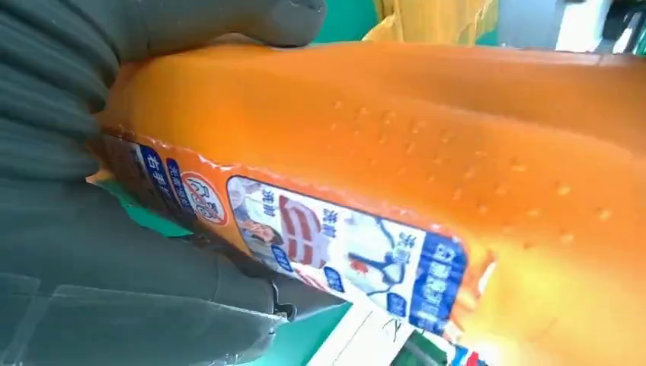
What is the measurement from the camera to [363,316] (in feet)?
2.580

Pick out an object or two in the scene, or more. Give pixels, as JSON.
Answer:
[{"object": "labelled bottle", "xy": [396, 152]}]
